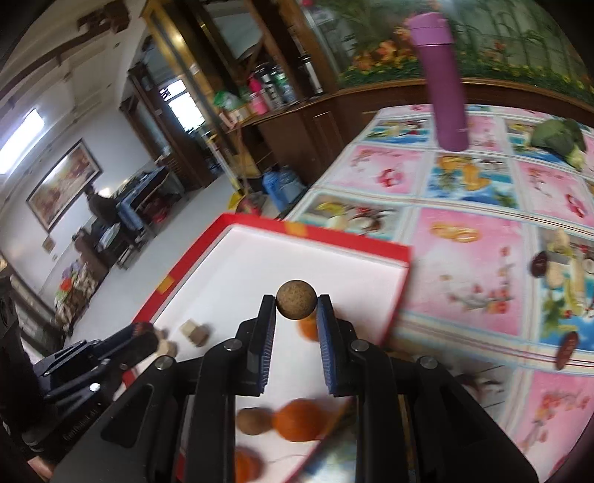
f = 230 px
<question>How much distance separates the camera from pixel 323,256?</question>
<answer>9.1 inches</answer>
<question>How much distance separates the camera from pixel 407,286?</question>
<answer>7.0 inches</answer>
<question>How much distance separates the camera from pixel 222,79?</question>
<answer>61.6 inches</answer>
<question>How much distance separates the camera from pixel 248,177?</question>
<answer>84.8 inches</answer>
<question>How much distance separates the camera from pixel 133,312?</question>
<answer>72.2 inches</answer>
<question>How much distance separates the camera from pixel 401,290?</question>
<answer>6.3 inches</answer>
